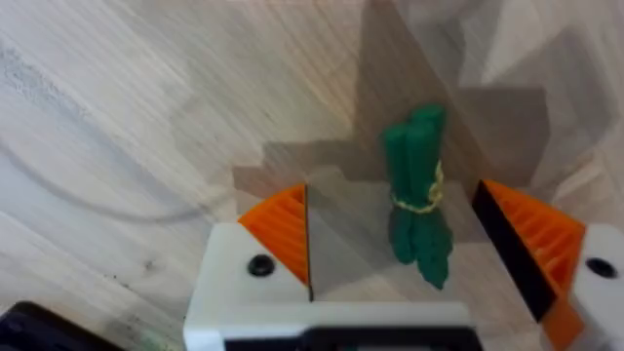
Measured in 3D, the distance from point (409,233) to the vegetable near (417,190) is 3.2 centimetres.
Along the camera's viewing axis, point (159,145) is 18.1 centimetres out.
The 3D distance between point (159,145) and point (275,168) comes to 6.0 centimetres.
